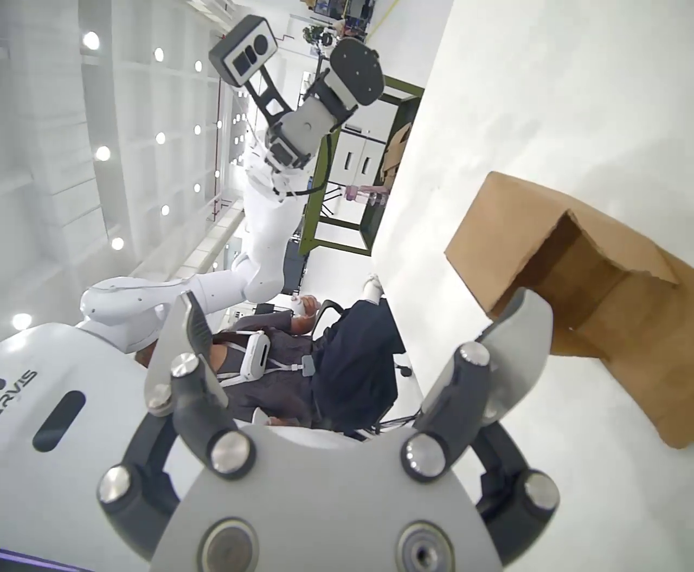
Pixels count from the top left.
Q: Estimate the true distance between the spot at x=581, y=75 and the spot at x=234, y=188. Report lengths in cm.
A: 711.3 cm
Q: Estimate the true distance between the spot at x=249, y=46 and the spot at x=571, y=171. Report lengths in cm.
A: 32.6 cm
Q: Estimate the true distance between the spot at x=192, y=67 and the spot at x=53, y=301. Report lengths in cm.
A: 490.3 cm
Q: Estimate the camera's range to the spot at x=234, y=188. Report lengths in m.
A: 6.436 m
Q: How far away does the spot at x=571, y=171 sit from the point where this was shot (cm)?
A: 20.6 cm
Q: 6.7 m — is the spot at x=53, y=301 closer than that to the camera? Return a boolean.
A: true
